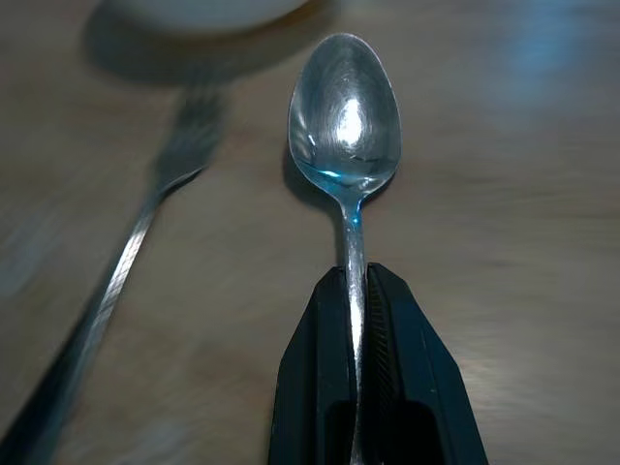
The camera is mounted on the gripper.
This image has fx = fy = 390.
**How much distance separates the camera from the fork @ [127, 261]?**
Looks like 12 cm.

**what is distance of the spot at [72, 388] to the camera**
It's roughly 9 cm from the lens.

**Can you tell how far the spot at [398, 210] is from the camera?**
I'd estimate 12 cm.

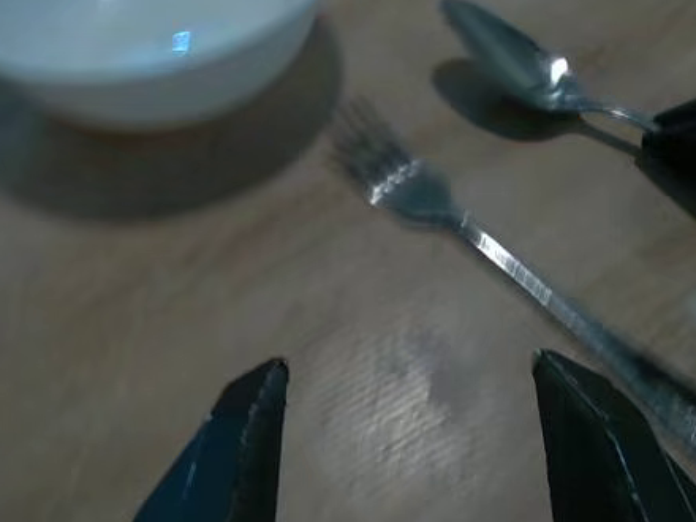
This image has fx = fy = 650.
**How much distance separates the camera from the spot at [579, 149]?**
Looks like 25 cm.

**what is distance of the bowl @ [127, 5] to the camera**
It's roughly 27 cm from the lens.

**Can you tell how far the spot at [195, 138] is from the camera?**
I'd estimate 25 cm.

